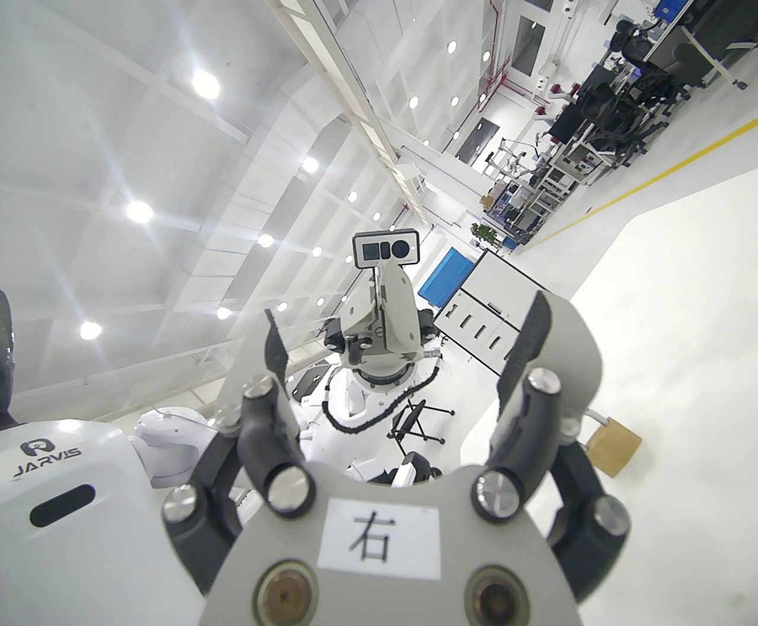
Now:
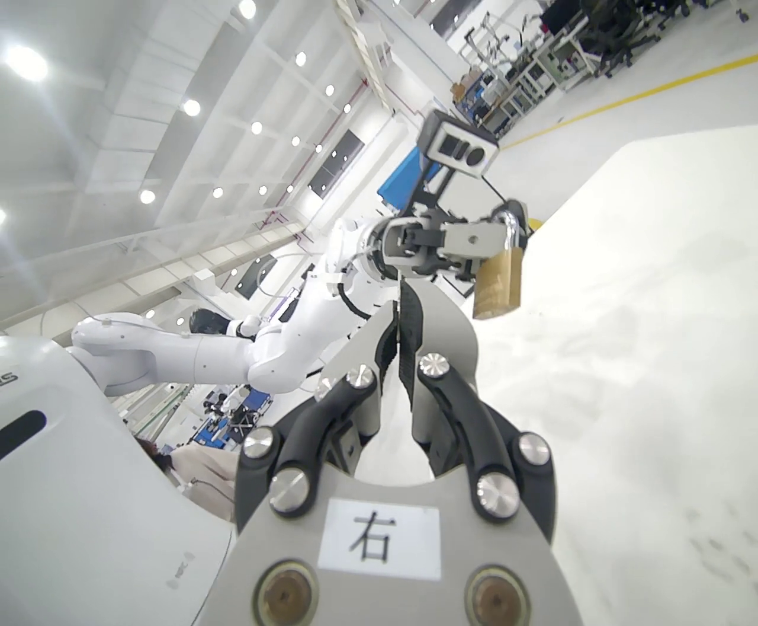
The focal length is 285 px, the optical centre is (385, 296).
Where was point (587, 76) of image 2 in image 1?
[606, 169]
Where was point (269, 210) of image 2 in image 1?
[325, 319]
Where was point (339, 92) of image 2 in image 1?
[385, 217]
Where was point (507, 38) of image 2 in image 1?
[524, 154]
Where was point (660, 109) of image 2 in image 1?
[689, 183]
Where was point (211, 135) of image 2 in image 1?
[279, 261]
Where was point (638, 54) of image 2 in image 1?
[651, 141]
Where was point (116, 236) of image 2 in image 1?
[193, 347]
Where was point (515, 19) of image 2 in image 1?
[528, 138]
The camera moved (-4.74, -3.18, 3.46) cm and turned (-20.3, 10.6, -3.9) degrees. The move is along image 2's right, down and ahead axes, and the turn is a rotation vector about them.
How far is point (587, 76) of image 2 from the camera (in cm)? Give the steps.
In image 1: (606, 169)
Lens distortion: too large to triangulate
Depth ≈ 388.4 cm
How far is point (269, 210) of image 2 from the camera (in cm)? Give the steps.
In image 1: (325, 319)
Lens distortion: small
Without the rotation = (325, 319) rotated by (20.3, -10.6, 3.9) degrees = (265, 207)
Parallax in x = 265 - 269 = -4 px, too small to triangulate
Depth ≈ 595.6 cm
